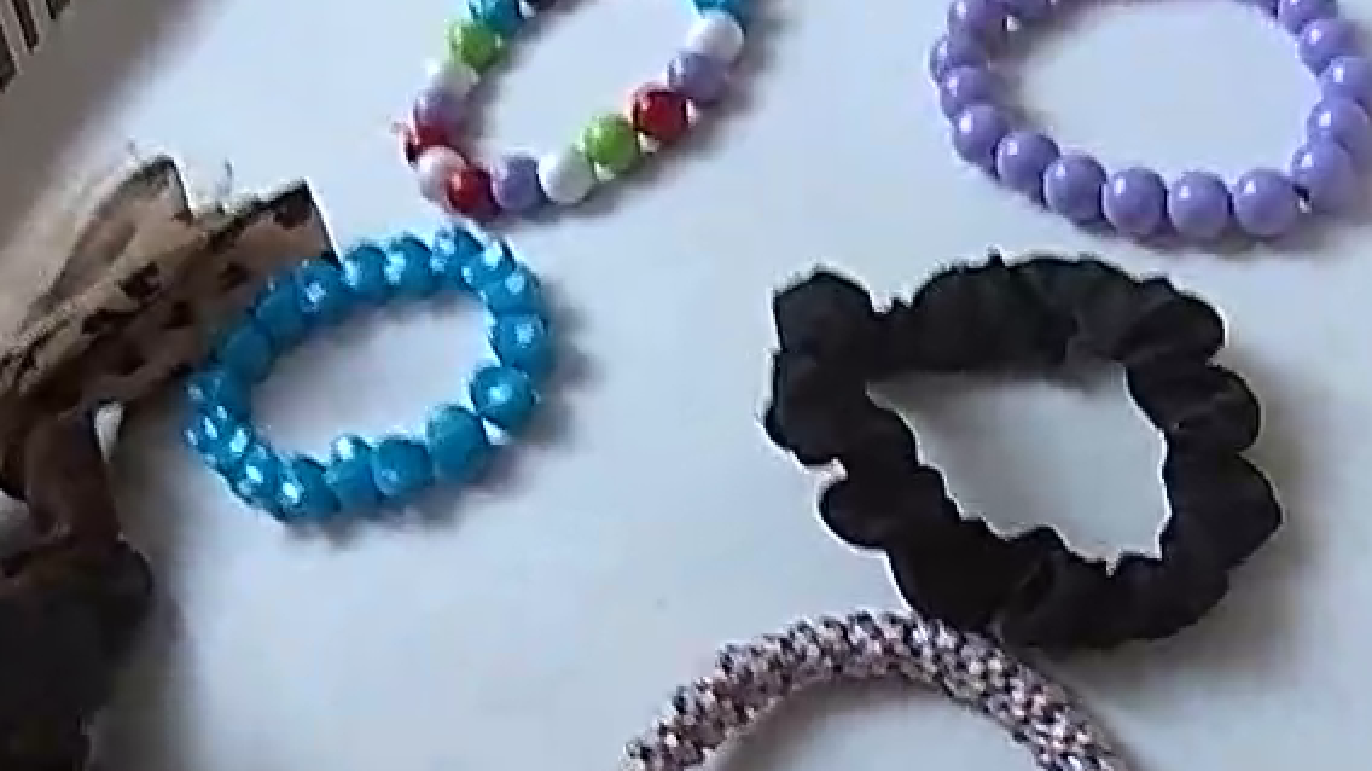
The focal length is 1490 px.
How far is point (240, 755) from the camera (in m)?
0.211
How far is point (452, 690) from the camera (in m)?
0.204
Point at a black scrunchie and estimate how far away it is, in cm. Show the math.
Position in the image: (984, 315)
Edges: (825, 467), (1254, 440)
Size in pixels = sqrt((1254 - 825)**2 + (467 - 440)**2) = 430 px
Actual size ~ 5.3 cm
Distance = focal length * actual size / size in pixels = 1490 * 5.3 / 430 = 18.4 cm
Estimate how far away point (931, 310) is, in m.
0.197
